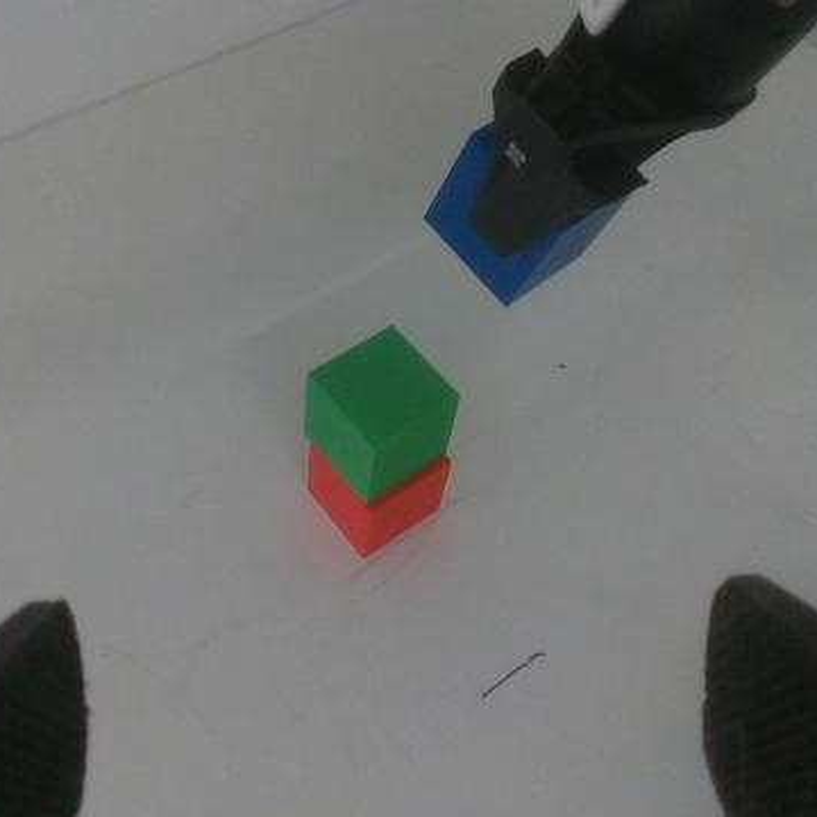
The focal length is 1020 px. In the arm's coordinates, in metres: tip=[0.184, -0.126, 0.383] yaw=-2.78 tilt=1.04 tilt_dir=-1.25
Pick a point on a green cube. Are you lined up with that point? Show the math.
Green cube: at (380, 396)
Going straight down, the gripper lands: below the picture
Offset right in the picture: about 0.013 m
Offset up in the picture: about 0.230 m
Picture right, in the arm's axes = (cos(yaw), sin(yaw)) = (cos(-2.78), sin(-2.78)) = (-0.935, -0.354)
Picture up, in the arm's axes = (-sin(yaw), cos(yaw)) = (0.354, -0.935)
Move = offset right * picture right + offset up * picture up = 0.013 * (-0.935, -0.354) + 0.230 * (0.354, -0.935) = (0.069, -0.220) m
Goal = tip + move = (0.184, -0.126) + (0.069, -0.220) = (0.253, -0.346) m
Distance to move = sqrt(0.069^2 + (-0.220)^2) = 0.231 m
Lined up (within 0.02 m)? 0.231 >= 0.02, so no
